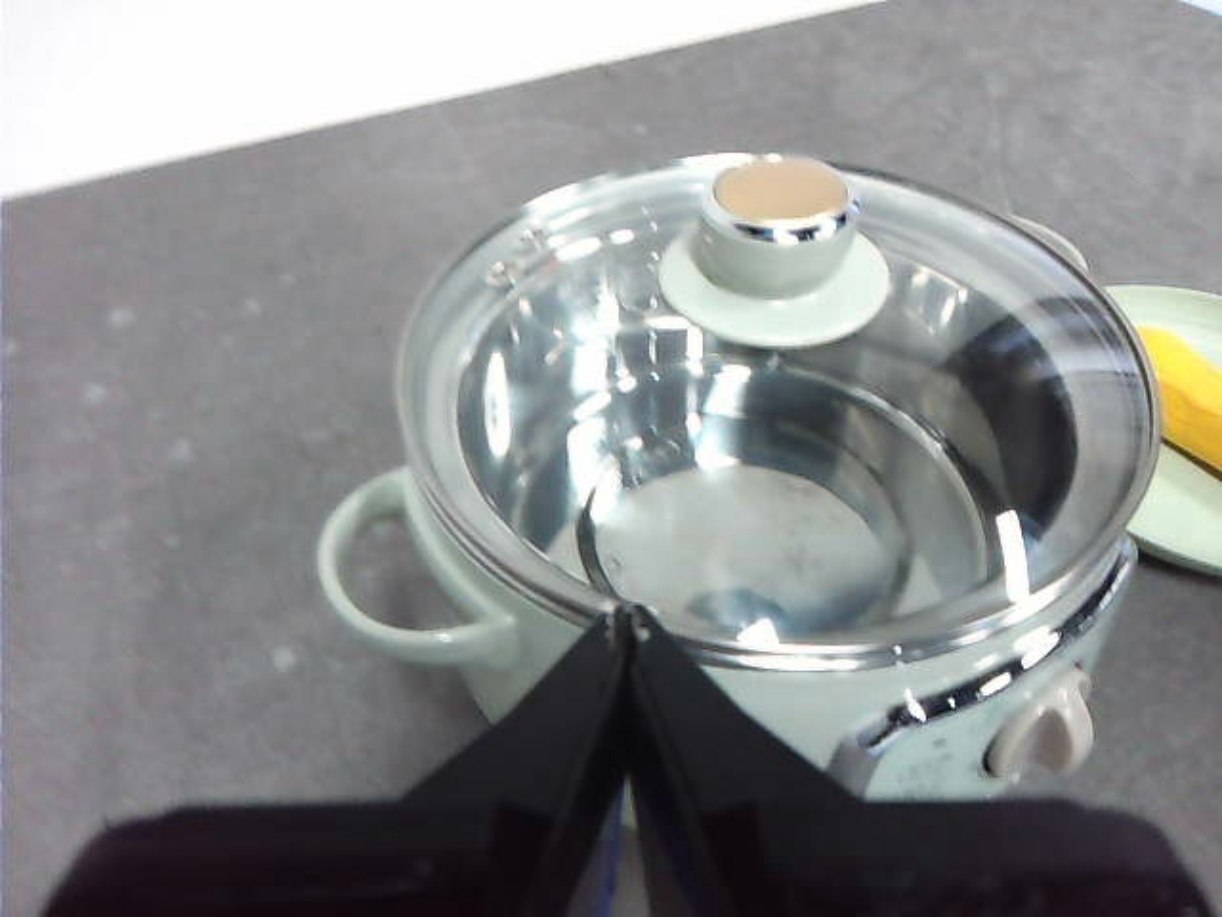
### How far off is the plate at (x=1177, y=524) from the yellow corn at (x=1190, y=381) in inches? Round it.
3

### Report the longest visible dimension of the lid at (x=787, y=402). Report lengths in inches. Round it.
9

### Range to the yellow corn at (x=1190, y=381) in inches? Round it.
17

